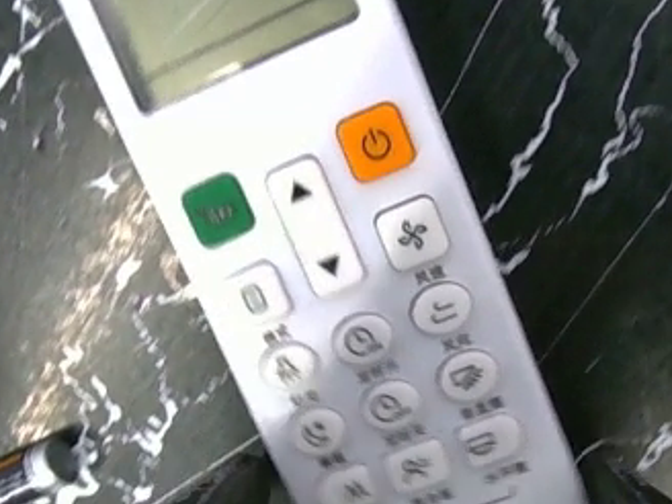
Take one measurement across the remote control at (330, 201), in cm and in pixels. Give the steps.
Actual span ≈ 4.5 cm
Opposite edges: (187, 268), (449, 146)
Span in the image = √((449 - 187)² + (268 - 146)²) = 289 px
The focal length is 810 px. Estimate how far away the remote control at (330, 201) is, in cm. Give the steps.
Distance = focal length × actual span / span in the image = 810 × 4.5 / 289 = 12.6 cm
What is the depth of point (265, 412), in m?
0.132
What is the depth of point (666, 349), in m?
0.145
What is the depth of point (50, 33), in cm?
13.6
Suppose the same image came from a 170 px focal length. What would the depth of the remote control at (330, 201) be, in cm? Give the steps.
Distance = focal length × actual span / span in the image = 170 × 4.5 / 289 = 2.6 cm
